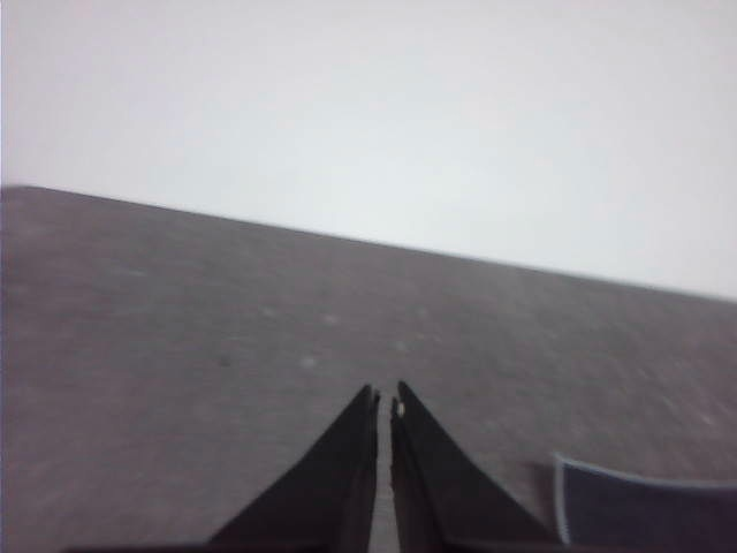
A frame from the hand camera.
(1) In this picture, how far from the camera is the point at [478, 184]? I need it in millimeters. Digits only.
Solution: 716
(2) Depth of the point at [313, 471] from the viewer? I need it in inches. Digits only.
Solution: 3.4
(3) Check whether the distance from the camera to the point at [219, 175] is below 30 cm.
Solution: No
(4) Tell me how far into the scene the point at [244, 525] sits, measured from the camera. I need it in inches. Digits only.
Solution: 2.8
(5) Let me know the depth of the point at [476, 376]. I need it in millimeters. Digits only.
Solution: 549
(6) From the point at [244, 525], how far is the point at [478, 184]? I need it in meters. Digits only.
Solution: 0.681
